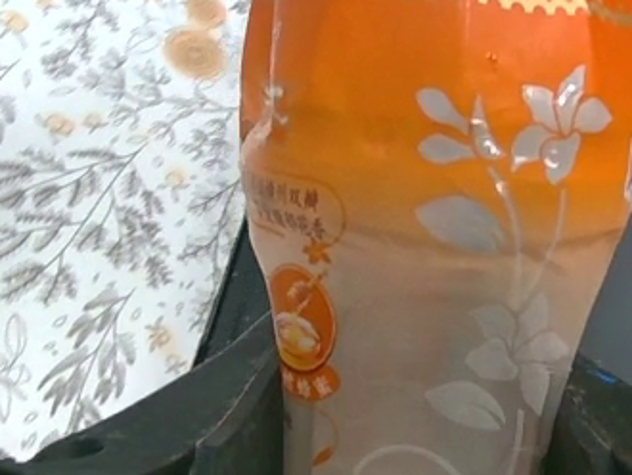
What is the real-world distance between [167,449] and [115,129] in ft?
1.27

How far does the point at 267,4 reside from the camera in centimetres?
9.4

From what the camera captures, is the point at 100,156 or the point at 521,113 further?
the point at 100,156

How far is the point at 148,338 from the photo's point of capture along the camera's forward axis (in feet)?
1.31

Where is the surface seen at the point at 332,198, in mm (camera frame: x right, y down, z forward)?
(2, -4, 83)

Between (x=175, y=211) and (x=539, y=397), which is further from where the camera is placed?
(x=175, y=211)

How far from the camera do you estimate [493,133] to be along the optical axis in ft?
0.26

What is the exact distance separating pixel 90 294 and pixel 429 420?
0.33m

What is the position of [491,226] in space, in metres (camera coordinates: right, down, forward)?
(0.019, -0.001, 0.081)

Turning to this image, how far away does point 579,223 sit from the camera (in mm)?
84

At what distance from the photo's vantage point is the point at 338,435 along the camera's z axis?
0.10 metres

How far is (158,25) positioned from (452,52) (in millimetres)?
444

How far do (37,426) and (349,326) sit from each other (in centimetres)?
30.9

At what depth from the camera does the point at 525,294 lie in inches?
3.34

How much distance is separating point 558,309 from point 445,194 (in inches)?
0.86

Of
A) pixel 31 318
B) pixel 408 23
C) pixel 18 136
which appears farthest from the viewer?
pixel 18 136

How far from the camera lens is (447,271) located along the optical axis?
0.271 feet

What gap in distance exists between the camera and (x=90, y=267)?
1.323 feet

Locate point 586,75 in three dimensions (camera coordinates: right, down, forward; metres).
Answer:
(0.030, -0.018, 0.079)

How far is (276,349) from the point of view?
109 millimetres

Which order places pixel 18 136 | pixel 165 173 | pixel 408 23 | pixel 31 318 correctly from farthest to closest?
pixel 165 173 > pixel 18 136 > pixel 31 318 > pixel 408 23

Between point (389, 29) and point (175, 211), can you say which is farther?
point (175, 211)

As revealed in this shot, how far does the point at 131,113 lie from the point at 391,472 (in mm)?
392
